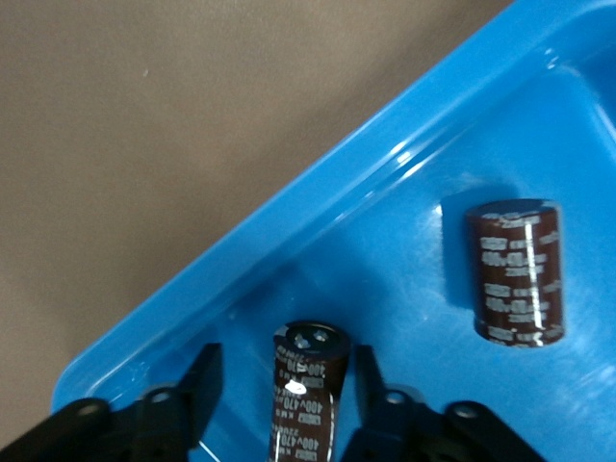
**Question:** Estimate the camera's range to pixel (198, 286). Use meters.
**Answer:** 0.12

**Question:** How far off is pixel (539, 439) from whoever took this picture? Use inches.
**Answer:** 6

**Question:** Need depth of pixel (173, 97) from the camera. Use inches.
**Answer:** 6

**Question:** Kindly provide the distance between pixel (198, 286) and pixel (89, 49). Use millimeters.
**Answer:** 99

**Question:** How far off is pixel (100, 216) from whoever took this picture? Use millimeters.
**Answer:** 153

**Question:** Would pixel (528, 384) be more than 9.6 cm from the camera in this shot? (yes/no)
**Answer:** Yes

